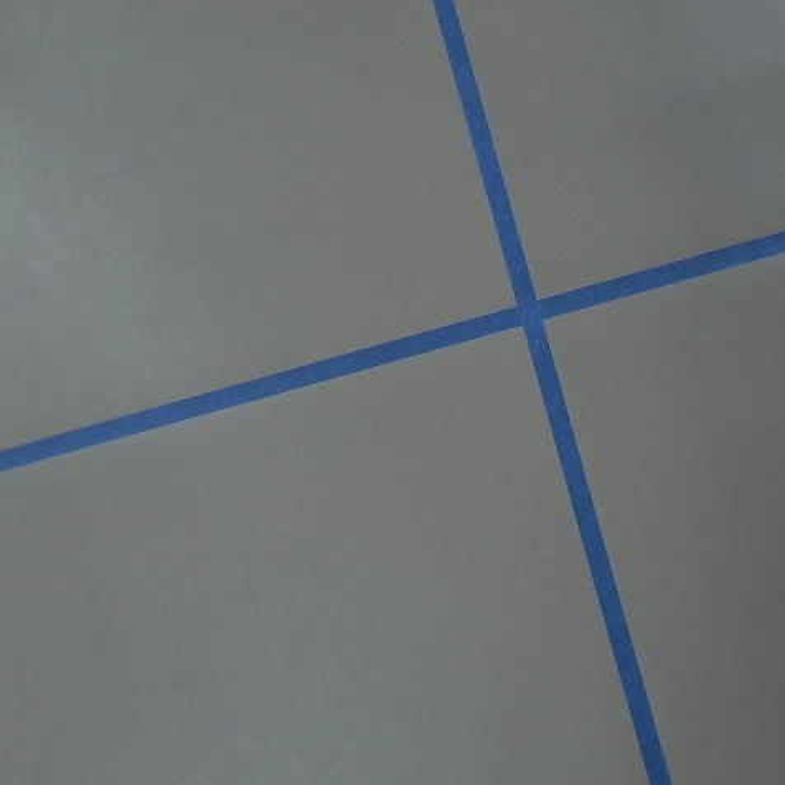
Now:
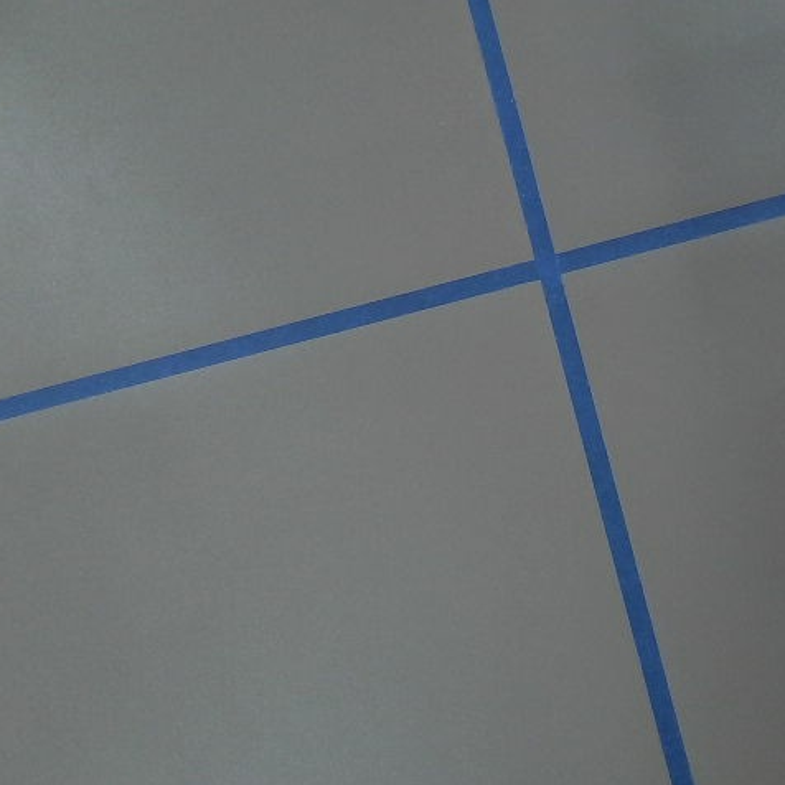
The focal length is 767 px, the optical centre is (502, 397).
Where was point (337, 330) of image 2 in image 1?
[325, 378]
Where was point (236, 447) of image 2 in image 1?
[228, 494]
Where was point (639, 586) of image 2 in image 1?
[624, 625]
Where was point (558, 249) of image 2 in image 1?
[539, 296]
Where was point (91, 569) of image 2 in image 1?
[88, 616]
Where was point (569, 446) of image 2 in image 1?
[554, 488]
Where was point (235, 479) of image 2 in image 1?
[227, 525]
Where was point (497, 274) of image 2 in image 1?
[480, 321]
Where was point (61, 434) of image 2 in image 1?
[58, 484]
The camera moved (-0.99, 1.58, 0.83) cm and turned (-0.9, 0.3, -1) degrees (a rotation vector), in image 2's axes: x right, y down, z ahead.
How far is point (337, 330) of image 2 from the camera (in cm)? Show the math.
In image 1: (325, 378)
Lens distortion: small
Corrected for the turn = (325, 378) rotated by (0.9, -0.3, 1) degrees = (321, 363)
Shift in y = 363 - 330 = 33 px
Pixels from centre = 363 - 397 = -34 px
Depth = (focal length * move down - pixels from centre * move ahead) / shift = (767 * 1.58 - (-34) * 0.83) / 33 = (1211.86 - (-28.22)) / 33 = 1240.08 / 33 = 37.6 cm
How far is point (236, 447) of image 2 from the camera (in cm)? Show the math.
In image 1: (228, 494)
Lens distortion: small
Corrected for the turn = (228, 494) rotated by (0.9, -0.3, 1) degrees = (222, 477)
Shift in y = 477 - 447 = 30 px
Pixels from centre = 477 - 397 = 80 px
Depth = (focal length * move down - pixels from centre * move ahead) / shift = (767 * 1.58 - 80 * 0.83) / 30 = (1211.86 - 66.4) / 30 = 1145.46 / 30 = 38.2 cm
